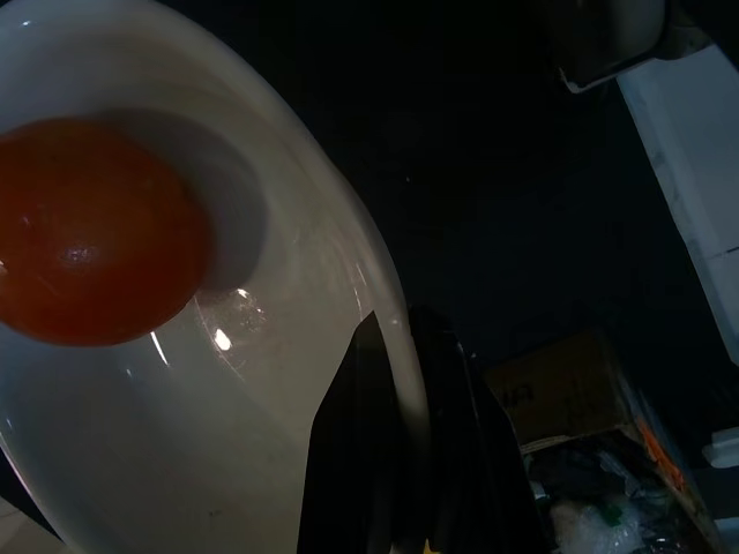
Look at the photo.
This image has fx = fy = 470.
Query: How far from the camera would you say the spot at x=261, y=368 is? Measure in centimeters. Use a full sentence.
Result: Looking through the camera, the spot at x=261, y=368 is about 14cm away.
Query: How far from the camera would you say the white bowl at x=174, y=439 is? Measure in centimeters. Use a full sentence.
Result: Looking through the camera, the white bowl at x=174, y=439 is about 15cm away.
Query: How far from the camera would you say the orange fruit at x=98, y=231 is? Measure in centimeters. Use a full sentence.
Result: Looking through the camera, the orange fruit at x=98, y=231 is about 10cm away.
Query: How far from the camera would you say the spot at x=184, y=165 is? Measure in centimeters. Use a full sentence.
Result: Looking through the camera, the spot at x=184, y=165 is about 12cm away.
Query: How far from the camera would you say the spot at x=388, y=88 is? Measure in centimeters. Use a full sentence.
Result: Looking through the camera, the spot at x=388, y=88 is about 37cm away.
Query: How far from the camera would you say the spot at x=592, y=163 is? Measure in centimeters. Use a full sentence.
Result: Looking through the camera, the spot at x=592, y=163 is about 35cm away.
